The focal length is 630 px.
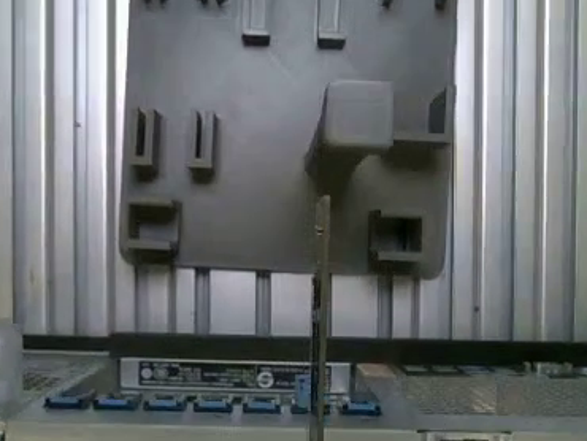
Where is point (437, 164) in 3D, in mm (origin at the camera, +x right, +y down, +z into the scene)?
(91, -35, 405)

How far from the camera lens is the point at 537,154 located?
0.417 metres

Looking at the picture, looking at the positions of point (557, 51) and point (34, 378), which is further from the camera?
point (557, 51)

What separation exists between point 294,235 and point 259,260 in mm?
27

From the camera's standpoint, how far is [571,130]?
0.421 m

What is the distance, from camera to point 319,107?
403mm

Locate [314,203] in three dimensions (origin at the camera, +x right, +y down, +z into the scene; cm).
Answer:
(1.3, -1.0, 40.1)

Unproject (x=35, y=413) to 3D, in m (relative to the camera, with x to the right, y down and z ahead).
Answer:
(-0.102, 0.076, 0.237)

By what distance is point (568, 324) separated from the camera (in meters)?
0.409

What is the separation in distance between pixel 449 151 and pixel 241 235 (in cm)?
14.3

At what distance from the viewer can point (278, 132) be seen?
1.318 ft

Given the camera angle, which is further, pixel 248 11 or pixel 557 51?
pixel 557 51

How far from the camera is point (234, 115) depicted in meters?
0.401

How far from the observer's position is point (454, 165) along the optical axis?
1.355ft

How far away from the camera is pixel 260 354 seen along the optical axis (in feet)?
1.251

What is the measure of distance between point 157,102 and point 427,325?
0.736 feet

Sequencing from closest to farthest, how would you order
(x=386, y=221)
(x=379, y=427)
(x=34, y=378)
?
1. (x=379, y=427)
2. (x=34, y=378)
3. (x=386, y=221)

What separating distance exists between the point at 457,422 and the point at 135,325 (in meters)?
0.228

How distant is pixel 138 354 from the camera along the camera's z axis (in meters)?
0.378

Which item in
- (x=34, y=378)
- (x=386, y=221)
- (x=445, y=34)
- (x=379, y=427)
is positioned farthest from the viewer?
(x=445, y=34)

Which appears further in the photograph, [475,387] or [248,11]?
[248,11]

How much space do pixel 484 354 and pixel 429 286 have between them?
0.180ft

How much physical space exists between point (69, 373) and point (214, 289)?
0.113m
